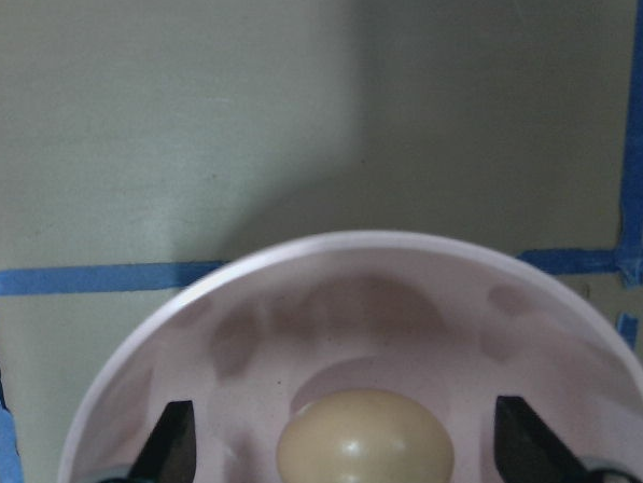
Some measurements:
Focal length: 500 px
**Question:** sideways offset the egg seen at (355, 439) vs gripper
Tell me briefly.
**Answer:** For the egg seen at (355, 439): 4mm to the right.

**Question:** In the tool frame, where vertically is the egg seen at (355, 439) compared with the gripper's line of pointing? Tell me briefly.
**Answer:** Moving 5mm down aligns it.

